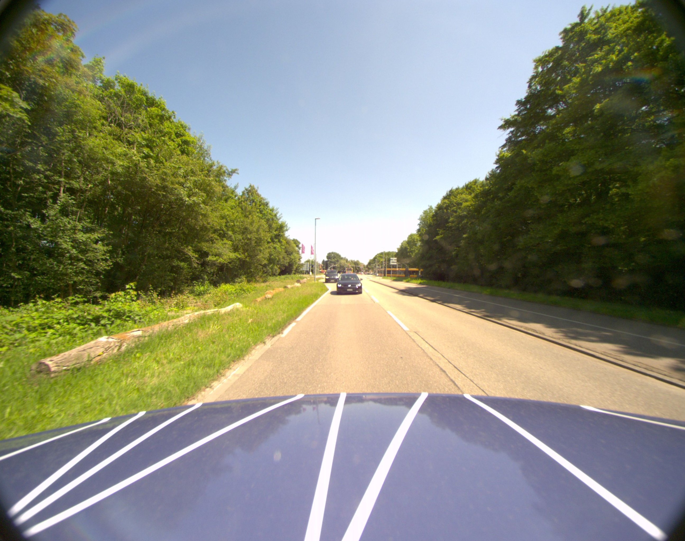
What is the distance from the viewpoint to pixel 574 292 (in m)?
15.4

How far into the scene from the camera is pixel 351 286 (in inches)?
668

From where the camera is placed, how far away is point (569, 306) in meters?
10.1

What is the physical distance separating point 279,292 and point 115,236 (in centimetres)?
815

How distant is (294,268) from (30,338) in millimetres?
41578

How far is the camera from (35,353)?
13.1ft

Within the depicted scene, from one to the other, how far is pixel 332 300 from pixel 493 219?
16086mm

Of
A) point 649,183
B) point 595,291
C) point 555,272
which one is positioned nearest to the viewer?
point 649,183

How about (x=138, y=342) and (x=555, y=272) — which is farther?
(x=555, y=272)

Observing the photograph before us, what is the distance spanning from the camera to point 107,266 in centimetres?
1051

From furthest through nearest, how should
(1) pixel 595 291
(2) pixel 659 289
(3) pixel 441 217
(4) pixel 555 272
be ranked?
(3) pixel 441 217, (4) pixel 555 272, (1) pixel 595 291, (2) pixel 659 289

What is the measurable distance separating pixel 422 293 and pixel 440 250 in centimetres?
2730

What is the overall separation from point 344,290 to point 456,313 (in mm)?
8502

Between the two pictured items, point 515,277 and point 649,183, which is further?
point 515,277

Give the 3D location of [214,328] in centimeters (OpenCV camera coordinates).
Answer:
(-331, 142, 618)

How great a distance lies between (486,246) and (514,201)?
490 cm

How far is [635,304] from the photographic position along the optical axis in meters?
12.5

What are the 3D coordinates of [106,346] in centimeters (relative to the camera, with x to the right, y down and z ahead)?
(-398, 123, 403)

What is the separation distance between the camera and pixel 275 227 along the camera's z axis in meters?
30.0

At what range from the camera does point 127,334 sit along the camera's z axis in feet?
15.6

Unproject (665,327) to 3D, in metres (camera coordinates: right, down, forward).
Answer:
(9.29, 1.57, 6.95)

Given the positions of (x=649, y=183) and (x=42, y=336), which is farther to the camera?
(x=649, y=183)

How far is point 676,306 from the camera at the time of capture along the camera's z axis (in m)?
10.4
